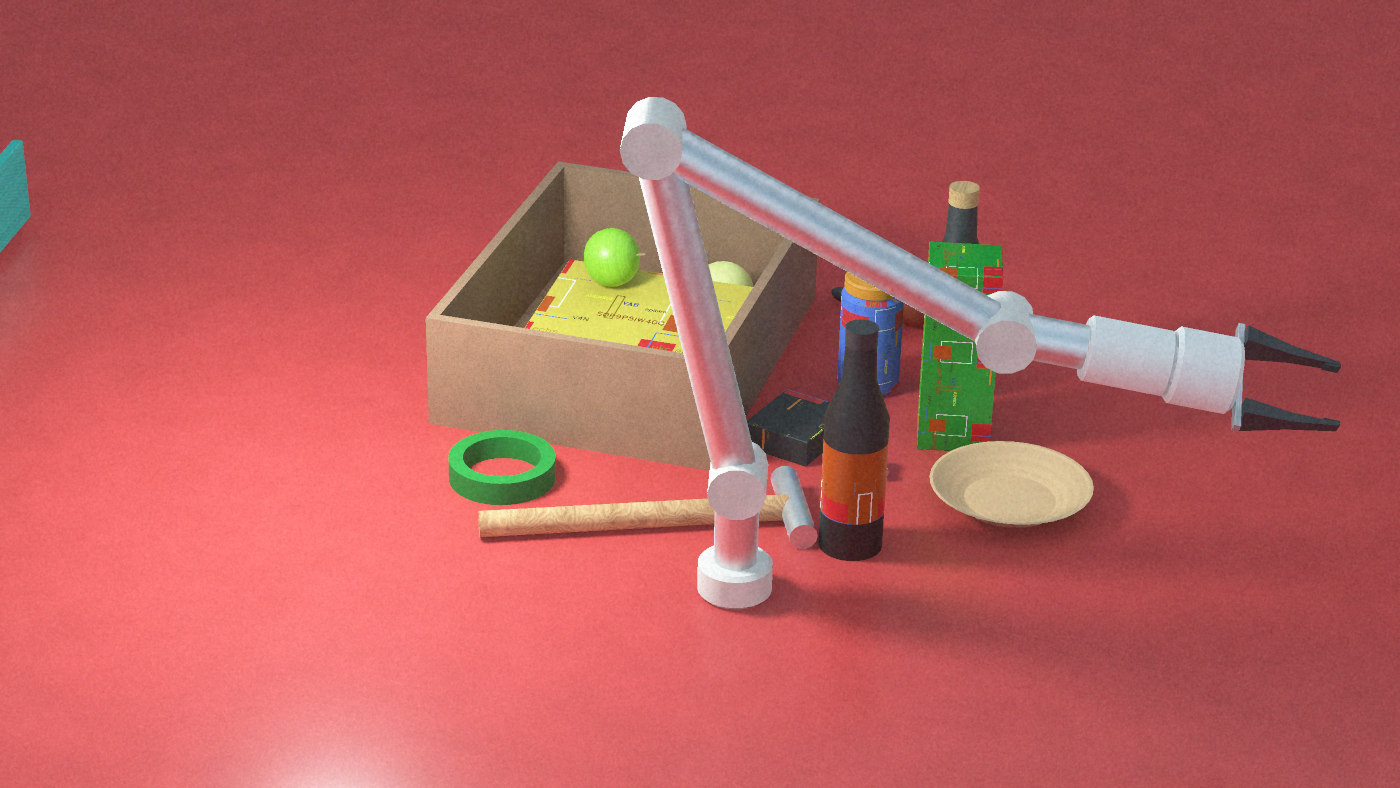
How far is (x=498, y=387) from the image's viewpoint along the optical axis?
2.76 meters

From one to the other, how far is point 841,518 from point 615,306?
44.1 cm

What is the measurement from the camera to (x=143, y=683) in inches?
94.38

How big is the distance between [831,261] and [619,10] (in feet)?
5.04

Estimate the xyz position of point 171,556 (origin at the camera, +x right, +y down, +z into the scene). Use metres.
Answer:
(-0.490, 0.151, 2.577)

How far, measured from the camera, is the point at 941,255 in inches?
107.12

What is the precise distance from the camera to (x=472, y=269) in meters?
2.84

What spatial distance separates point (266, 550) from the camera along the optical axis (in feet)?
8.49

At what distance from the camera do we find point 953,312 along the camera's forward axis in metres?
2.37

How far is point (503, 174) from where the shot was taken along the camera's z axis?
3341mm

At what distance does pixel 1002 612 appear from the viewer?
8.278ft

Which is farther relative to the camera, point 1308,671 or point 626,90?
point 626,90

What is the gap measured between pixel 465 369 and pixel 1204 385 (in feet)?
2.52

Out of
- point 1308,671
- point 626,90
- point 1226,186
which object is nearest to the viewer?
point 1308,671

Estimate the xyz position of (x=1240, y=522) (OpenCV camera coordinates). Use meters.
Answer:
(0.519, 0.123, 2.670)

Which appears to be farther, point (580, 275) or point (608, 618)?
point (580, 275)

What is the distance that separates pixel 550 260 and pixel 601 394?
385mm
